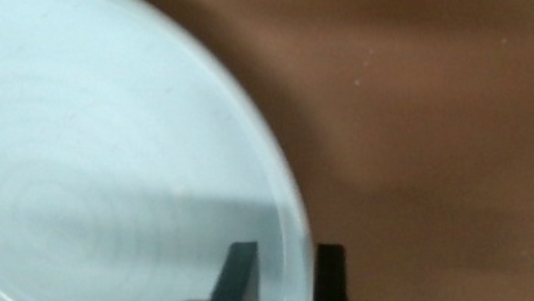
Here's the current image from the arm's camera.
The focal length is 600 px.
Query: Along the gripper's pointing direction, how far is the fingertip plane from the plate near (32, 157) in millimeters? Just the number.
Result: 18
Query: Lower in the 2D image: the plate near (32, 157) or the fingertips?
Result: the fingertips
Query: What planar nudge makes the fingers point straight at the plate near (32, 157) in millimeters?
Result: 78 left, then 31 up
